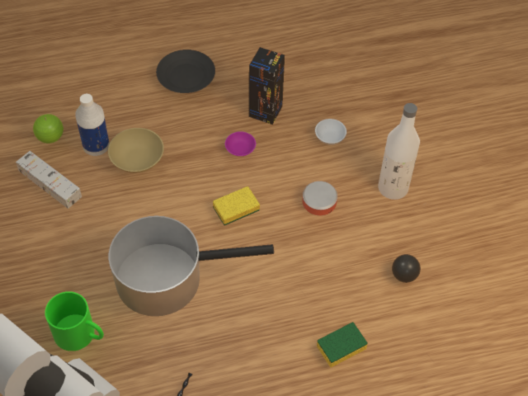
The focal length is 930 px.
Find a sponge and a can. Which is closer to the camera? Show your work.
Sponge: at (341, 344), depth ≈ 204.5 cm
Can: at (319, 198), depth ≈ 226.1 cm
Comparison: 204.5 < 226.1
Answer: sponge
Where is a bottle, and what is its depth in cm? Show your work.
Pixel: (399, 156)
Edge pixels: (386, 147), (417, 154)
Apparent size = √((417 - 386)² + (154 - 147)²) = 32 px
Physical size ≈ 7.5 cm
Distance = focal length · physical size / apparent size = 930 · 7.5 / 32 = 218.0 cm
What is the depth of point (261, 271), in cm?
218.1
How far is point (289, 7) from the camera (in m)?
2.689
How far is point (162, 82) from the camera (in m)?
2.493
